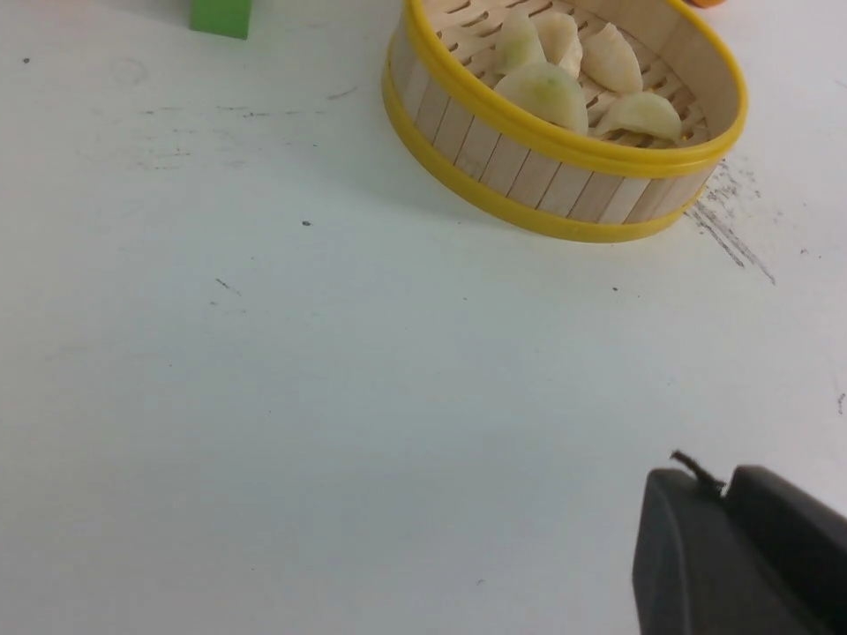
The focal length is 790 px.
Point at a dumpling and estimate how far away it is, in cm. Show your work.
Position in the image: (611, 67)
Endpoints: (592, 79), (633, 51)
Span in the image = √((633 − 592)² + (79 − 51)²) = 50 px
Real span ≈ 3.2 cm
Depth = focal length × real span / span in the image = 790 × 3.2 / 50 = 50.6 cm
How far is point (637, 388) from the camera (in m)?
0.40
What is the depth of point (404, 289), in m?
0.40
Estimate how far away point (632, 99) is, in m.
0.48
